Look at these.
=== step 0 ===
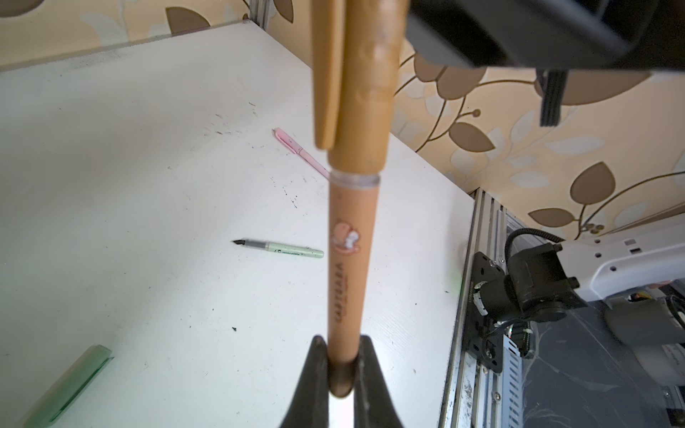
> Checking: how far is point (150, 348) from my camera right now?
From the viewpoint of this photo, point (150, 348) is 23.4 cm away.
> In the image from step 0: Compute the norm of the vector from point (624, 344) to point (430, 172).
The direct distance between point (624, 344) and point (430, 172) works out to 55.9 cm.
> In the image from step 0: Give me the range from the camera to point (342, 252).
The camera sees point (342, 252) at a depth of 6.2 cm.
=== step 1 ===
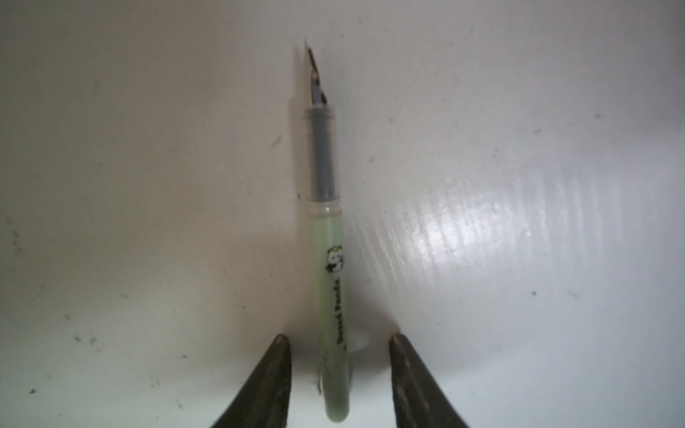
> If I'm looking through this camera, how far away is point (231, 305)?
The camera's distance to point (231, 305) comes out to 9.3 cm.
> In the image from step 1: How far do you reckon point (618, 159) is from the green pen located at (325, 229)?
From point (618, 159) to the green pen located at (325, 229) it is 9.4 cm.
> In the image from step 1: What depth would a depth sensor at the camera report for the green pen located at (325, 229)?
The depth of the green pen located at (325, 229) is 8.0 cm.
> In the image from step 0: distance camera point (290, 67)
Point (290, 67) has a depth from the camera of 56.3 cm.
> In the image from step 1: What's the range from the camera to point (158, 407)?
The z-distance from the camera to point (158, 407) is 10.6 cm.
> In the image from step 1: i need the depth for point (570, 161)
The depth of point (570, 161) is 7.5 cm.
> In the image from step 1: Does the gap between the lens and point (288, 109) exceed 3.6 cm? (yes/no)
yes
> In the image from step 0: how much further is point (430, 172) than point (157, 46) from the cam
The depth gap between point (157, 46) and the farther point (430, 172) is 14.7 cm.
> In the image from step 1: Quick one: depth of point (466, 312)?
The camera sees point (466, 312) at a depth of 9.1 cm.
